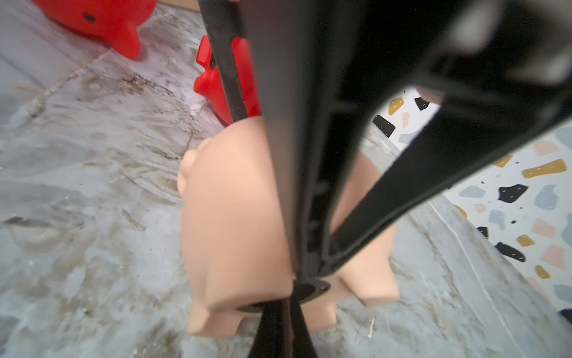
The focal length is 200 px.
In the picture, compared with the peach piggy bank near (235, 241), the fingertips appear lower.
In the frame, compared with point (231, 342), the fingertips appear higher.
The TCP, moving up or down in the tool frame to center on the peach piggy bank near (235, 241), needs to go 4.1 cm up.
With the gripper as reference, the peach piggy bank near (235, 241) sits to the left.
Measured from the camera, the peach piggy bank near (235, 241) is 6.6 cm away.
